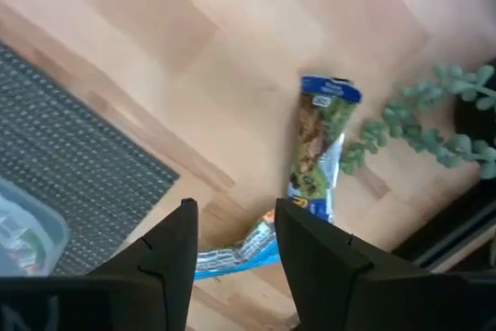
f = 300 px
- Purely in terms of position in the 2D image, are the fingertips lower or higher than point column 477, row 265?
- higher
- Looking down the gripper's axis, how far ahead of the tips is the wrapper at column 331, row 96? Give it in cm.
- 9.9 cm
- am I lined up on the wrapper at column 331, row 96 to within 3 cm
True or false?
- false
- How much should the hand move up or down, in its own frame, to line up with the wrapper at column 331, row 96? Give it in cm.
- up by 2.9 cm
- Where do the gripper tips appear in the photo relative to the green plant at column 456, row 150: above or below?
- below
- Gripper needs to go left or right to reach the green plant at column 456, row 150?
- right
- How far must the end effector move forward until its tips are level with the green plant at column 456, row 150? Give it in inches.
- 2.8 in
